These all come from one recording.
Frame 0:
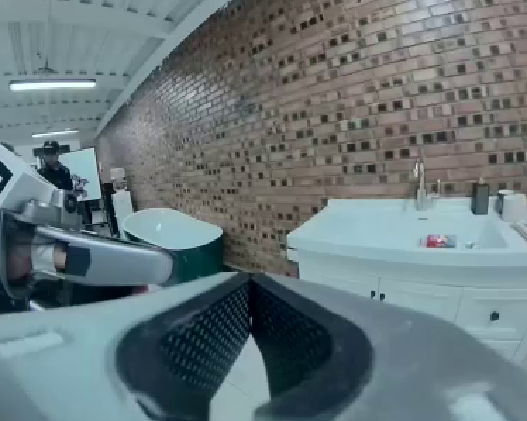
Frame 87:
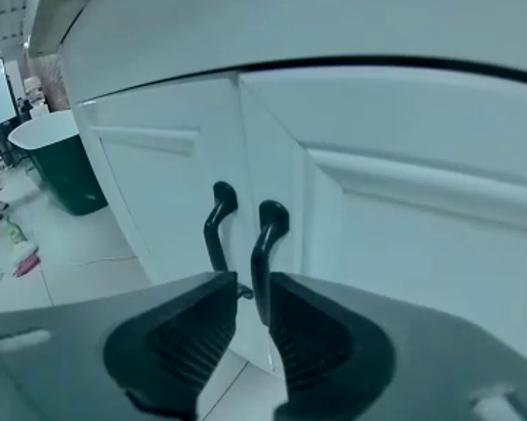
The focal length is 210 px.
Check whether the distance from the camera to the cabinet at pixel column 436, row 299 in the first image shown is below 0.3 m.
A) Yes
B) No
B) No
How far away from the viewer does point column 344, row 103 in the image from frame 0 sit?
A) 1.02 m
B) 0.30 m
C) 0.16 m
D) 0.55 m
A) 1.02 m
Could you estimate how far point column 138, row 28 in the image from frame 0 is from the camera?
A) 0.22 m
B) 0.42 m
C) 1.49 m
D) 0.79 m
C) 1.49 m
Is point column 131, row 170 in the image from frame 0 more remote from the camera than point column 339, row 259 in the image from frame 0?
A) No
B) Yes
B) Yes
